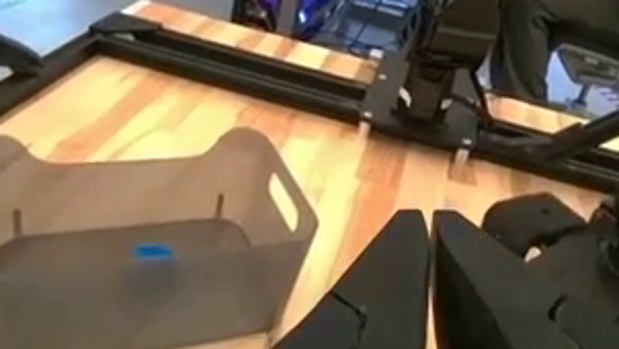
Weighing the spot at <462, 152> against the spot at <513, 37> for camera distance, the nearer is the spot at <462, 152>.
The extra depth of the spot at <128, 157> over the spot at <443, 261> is 509 mm.
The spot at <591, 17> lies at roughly 2191 mm from the camera.
